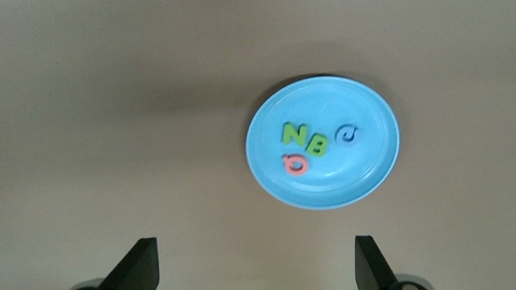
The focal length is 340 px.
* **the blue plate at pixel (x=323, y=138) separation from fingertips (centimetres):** 29
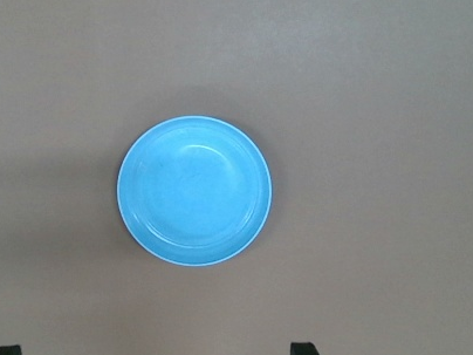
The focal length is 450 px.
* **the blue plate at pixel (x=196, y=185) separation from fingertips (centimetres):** 44
